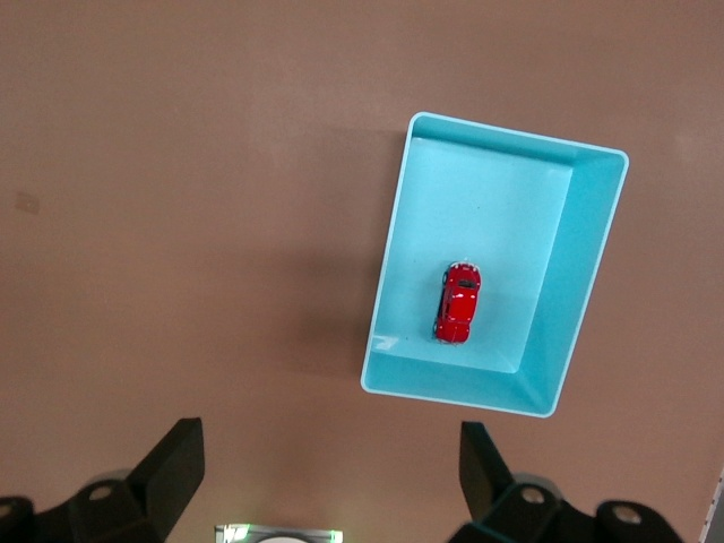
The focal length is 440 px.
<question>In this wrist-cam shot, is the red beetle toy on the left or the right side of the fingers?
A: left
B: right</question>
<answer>B: right</answer>
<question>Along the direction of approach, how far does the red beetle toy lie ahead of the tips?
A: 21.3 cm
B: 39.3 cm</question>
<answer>B: 39.3 cm</answer>
